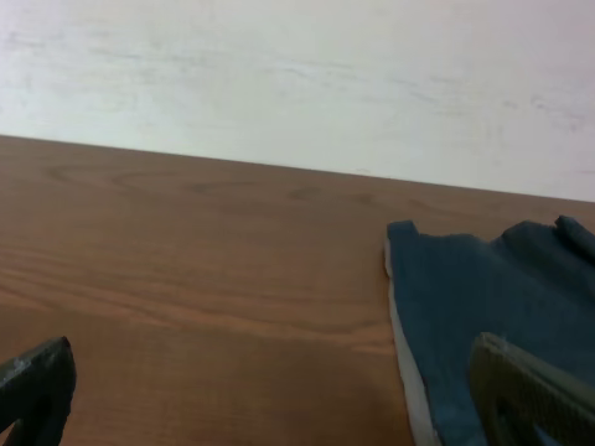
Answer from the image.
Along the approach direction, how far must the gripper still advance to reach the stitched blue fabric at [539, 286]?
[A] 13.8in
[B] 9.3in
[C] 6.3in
[B] 9.3in

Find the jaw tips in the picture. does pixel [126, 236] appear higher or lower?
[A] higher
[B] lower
[A] higher

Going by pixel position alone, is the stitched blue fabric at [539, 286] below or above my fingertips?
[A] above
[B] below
[A] above

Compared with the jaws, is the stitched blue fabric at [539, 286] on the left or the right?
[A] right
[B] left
[A] right

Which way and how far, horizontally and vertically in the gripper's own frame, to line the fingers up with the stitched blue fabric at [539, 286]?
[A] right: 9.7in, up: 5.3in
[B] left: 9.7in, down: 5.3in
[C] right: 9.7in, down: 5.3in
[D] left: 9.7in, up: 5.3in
[C] right: 9.7in, down: 5.3in

